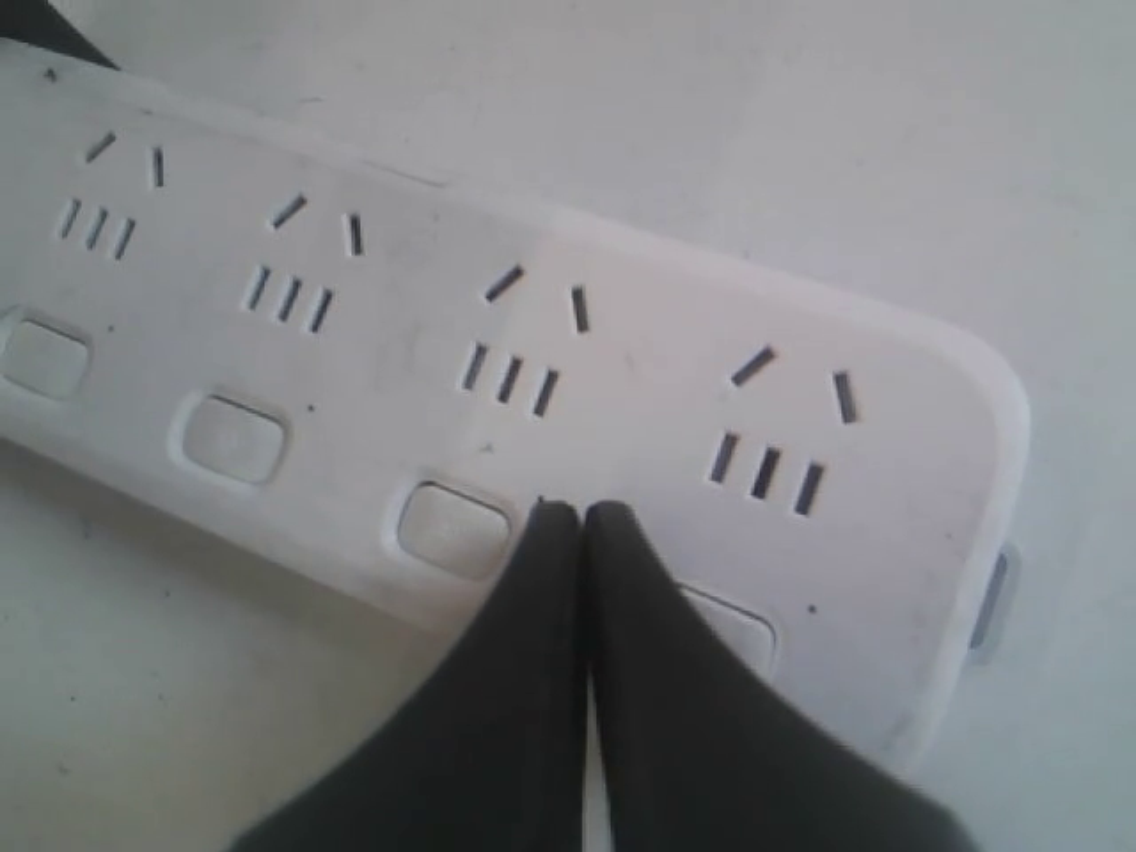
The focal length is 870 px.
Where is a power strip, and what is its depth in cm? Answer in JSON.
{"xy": [329, 355], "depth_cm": 13.3}
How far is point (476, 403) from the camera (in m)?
0.127
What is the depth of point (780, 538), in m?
0.115
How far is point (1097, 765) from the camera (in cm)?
12.4
